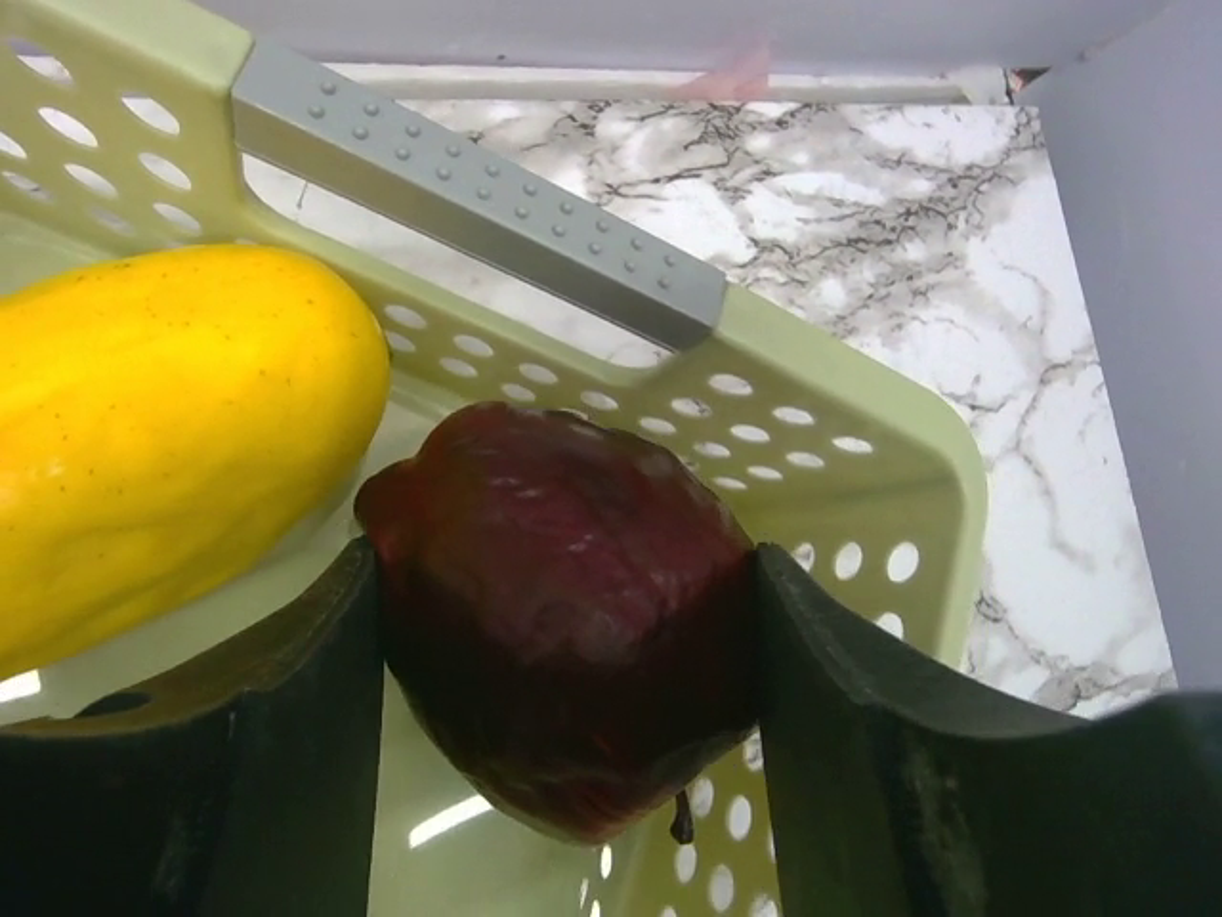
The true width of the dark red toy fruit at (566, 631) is 6.1 centimeters.
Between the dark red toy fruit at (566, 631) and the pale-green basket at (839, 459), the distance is 7.7 centimeters.
